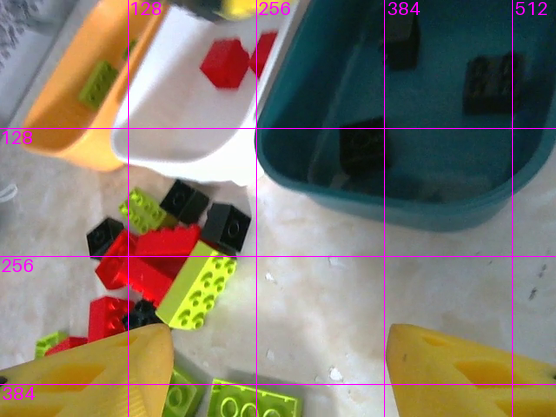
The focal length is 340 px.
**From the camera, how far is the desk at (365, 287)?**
0.225 metres

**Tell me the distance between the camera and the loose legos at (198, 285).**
0.252 metres

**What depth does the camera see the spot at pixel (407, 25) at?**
0.247 metres

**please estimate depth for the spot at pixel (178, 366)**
0.265 metres

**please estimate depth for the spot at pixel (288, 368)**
0.227 metres

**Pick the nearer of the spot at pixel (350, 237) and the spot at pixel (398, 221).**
the spot at pixel (398, 221)

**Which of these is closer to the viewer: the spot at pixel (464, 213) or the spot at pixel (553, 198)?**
the spot at pixel (464, 213)

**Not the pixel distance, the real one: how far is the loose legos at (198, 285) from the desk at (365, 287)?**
0.119 metres

